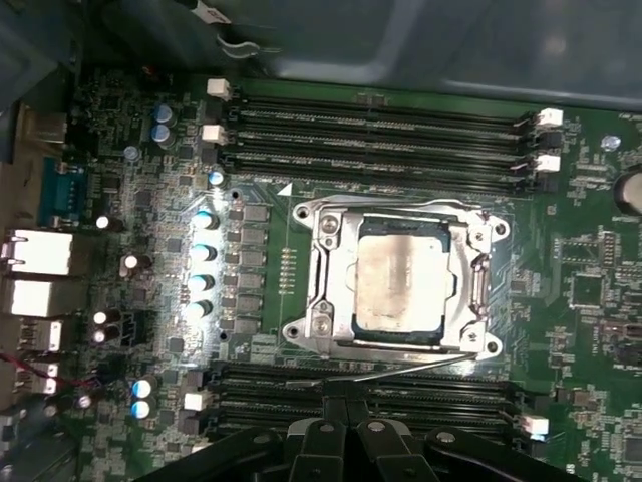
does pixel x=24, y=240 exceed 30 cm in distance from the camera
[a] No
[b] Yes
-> a
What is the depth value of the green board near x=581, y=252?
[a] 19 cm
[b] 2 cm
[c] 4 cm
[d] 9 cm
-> a
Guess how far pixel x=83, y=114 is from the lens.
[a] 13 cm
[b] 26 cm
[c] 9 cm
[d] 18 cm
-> d
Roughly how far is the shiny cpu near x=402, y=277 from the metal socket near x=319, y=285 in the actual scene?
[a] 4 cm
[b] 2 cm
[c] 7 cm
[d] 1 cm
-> a
